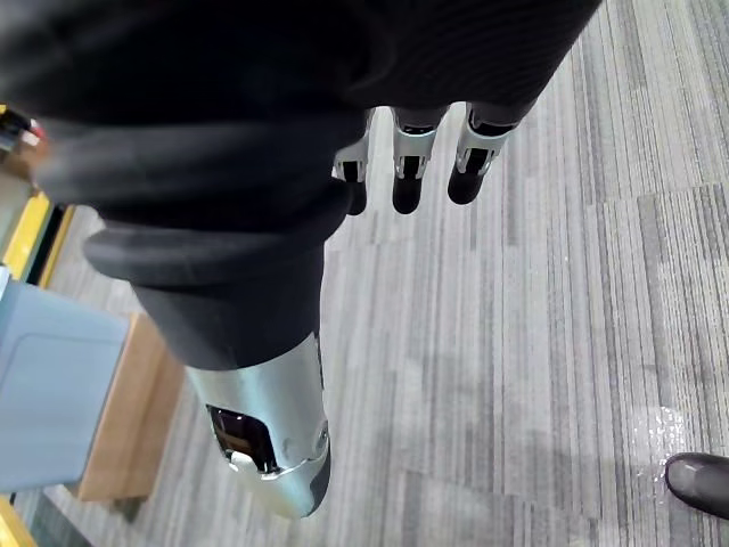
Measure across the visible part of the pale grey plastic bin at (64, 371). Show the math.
Real size ≈ 48.1 cm
Edge pixels: (64, 299), (64, 482)
Apparent size = 482 - 299 = 183 px
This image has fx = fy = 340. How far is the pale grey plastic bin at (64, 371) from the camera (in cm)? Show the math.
Distance from the camera = focal length · real size / apparent size = 340 · 48.1 / 183 = 89.4 cm
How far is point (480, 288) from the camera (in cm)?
66.4
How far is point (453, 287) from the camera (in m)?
0.694
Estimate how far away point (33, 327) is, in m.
0.848
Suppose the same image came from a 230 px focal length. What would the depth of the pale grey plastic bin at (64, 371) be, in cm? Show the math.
Distance from the camera = focal length · real size / apparent size = 230 · 48.1 / 183 = 60.5 cm
